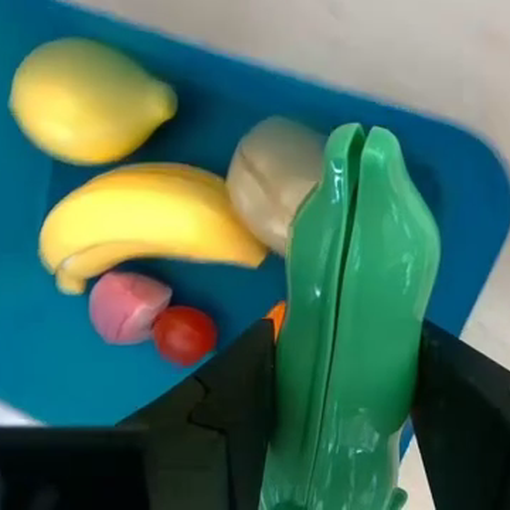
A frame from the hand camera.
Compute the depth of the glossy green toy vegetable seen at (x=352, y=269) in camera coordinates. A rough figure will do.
8cm
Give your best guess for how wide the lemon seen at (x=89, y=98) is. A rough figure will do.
5cm
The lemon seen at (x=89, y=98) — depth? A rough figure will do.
15cm
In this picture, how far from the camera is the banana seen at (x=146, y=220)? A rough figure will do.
16cm
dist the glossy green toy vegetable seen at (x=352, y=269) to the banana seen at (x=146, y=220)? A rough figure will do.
11cm
